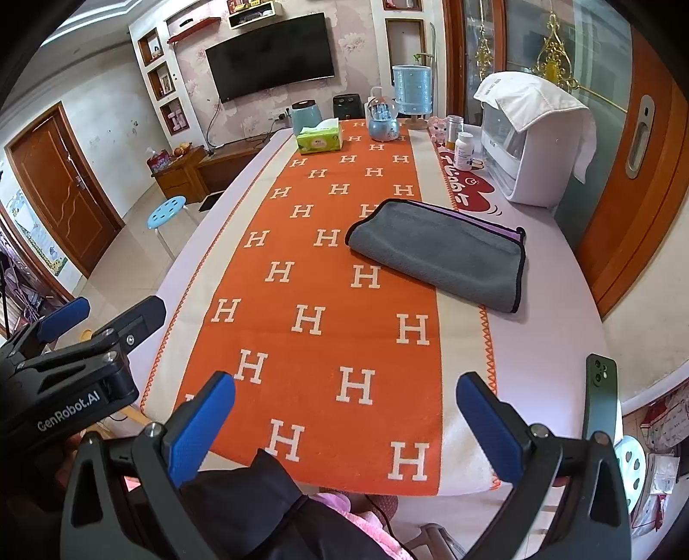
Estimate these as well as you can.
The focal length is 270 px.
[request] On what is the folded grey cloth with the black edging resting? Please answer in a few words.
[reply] On the table with the patterned covering
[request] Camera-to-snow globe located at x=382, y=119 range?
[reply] 69 centimetres.
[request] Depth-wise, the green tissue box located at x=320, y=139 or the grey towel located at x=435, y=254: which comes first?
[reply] The grey towel.
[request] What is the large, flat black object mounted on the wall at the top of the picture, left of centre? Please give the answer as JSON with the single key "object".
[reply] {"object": "television"}
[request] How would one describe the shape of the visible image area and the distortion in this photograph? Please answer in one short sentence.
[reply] The image has a wide-angle, fisheye-like look, with curved distortion and dark, rounded upper corners.
